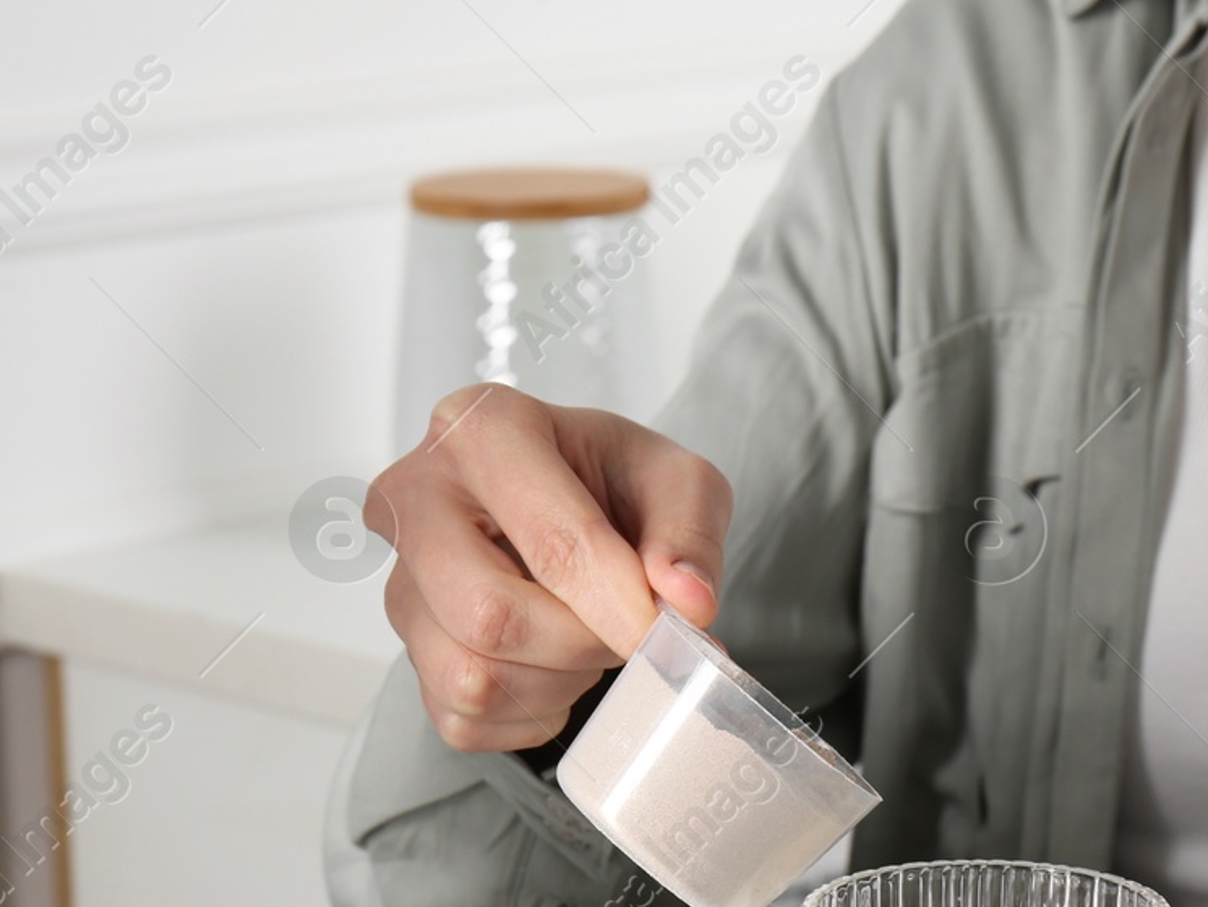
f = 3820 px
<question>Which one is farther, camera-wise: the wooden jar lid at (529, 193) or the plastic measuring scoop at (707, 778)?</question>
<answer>the wooden jar lid</answer>
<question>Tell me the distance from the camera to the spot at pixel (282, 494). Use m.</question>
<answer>1.72 m</answer>
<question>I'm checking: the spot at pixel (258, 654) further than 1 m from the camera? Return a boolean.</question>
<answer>true</answer>
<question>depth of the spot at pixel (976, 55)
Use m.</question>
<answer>1.14 m</answer>
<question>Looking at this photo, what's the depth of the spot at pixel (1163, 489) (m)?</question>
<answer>1.14 m</answer>
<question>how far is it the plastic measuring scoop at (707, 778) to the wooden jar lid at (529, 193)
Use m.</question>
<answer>0.83 m</answer>
